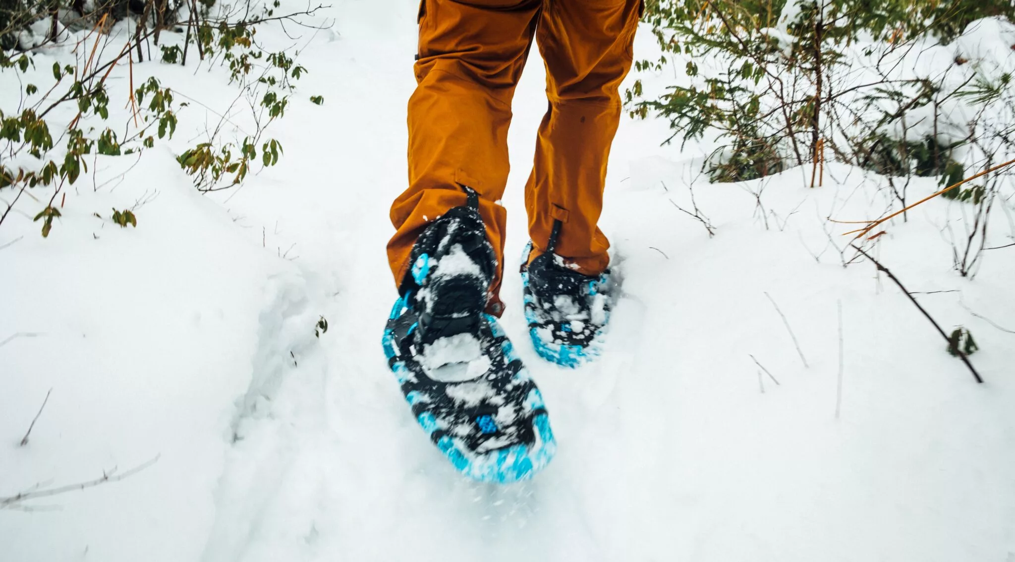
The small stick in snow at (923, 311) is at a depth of 1.66 m.
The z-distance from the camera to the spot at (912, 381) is 1.65 m.
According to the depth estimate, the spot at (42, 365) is 1.71 m from the camera.
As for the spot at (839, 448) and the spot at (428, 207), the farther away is the spot at (428, 207).
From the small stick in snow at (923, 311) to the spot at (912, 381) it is 0.19 m.
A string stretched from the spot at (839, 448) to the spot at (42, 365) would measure 2.18 m.
